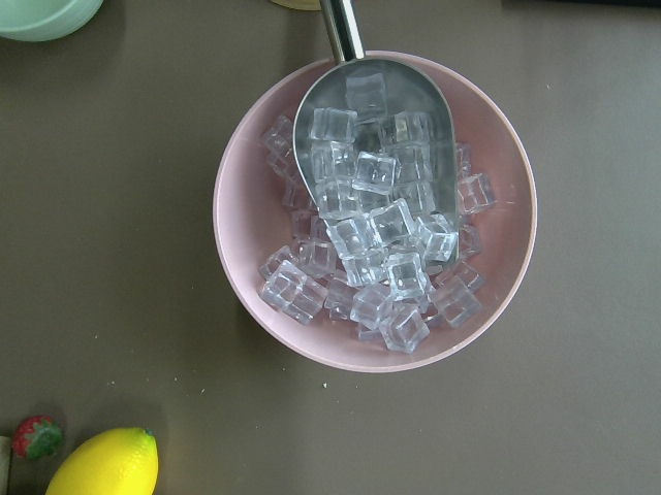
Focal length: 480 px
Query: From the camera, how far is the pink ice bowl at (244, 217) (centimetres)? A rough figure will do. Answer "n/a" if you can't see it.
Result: About 33 cm
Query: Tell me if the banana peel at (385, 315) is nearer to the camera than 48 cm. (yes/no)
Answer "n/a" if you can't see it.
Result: n/a
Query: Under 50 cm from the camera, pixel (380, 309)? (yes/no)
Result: Yes
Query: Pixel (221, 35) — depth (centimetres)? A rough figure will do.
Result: About 40 cm
